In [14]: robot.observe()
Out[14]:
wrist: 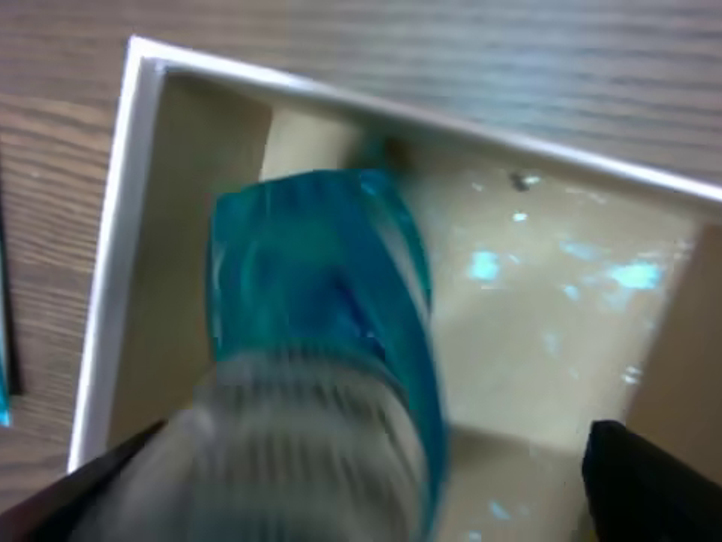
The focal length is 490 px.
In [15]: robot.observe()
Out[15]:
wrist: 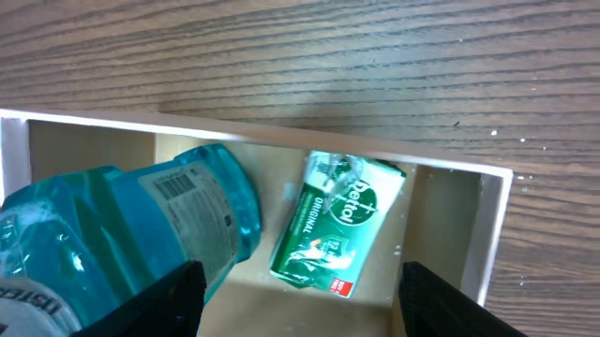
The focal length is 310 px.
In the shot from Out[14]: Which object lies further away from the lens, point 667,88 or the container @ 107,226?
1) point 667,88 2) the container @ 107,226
1)
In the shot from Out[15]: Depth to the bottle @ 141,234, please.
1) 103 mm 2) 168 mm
1)
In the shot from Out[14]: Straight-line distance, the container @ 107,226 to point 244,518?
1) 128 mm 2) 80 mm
2)
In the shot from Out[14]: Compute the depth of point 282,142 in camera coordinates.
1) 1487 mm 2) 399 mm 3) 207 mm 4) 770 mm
3)
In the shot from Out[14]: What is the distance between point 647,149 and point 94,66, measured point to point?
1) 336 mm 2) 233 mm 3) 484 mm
2)
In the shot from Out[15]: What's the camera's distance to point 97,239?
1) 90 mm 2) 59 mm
1)
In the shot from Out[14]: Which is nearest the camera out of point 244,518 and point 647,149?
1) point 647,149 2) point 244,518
2)
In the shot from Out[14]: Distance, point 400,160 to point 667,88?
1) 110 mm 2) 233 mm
1)
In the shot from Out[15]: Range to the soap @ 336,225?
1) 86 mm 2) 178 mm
2)
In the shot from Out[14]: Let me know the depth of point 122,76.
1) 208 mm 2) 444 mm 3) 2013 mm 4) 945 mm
1)
